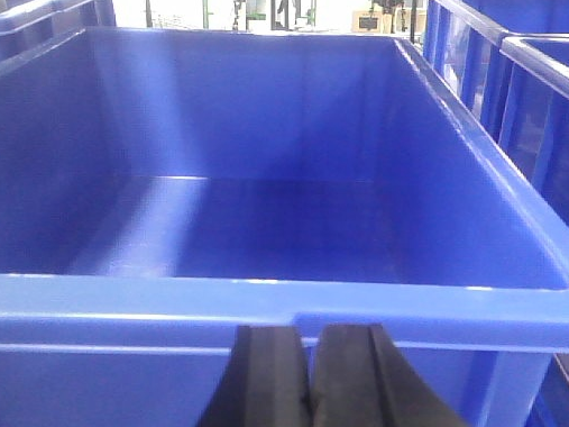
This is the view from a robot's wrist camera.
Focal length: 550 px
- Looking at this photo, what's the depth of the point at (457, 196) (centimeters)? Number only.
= 34.2
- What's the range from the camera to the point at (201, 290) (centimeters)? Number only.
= 19.4
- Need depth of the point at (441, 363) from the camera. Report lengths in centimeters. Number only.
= 20.5
